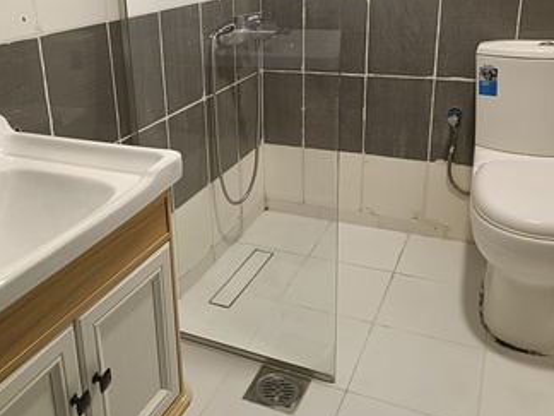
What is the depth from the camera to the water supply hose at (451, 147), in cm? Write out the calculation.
Edges: (452, 107), (460, 195)
Real size across the line of sight ~ 32.7 cm
Size in the image = sqrt((460 - 452)**2 + (195 - 107)**2) = 88 px
Focal length ~ 560 px
Depth = focal length * real size / size in the image = 560 * 32.7 / 88 = 208.1 cm
